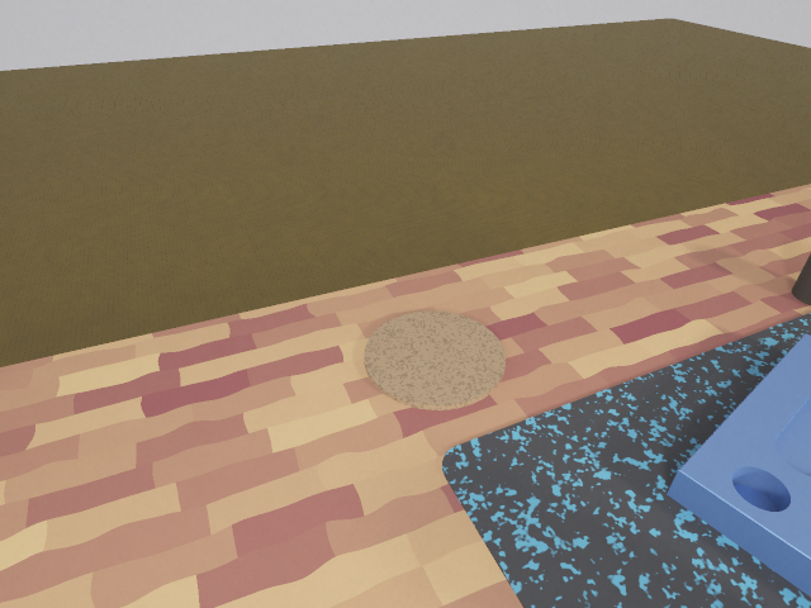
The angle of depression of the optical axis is 36°.
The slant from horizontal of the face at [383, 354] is 0°.
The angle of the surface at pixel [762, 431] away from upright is 90°.
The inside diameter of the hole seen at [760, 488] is 26 mm.
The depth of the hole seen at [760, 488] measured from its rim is 15 mm.
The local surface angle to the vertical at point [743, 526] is 0°.
